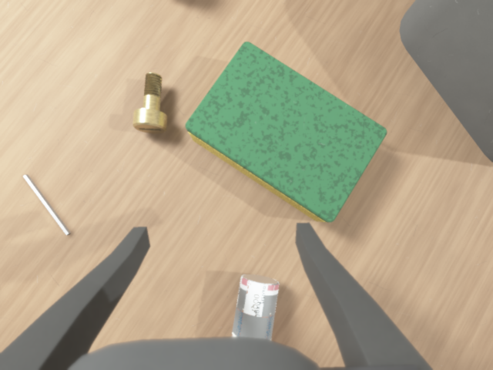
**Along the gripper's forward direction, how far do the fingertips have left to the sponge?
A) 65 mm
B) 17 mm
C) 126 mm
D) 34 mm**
A

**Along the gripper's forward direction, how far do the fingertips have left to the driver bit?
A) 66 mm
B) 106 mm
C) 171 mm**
A

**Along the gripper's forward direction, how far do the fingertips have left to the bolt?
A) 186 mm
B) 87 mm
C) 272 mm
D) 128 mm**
B

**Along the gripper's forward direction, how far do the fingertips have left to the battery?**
15 mm

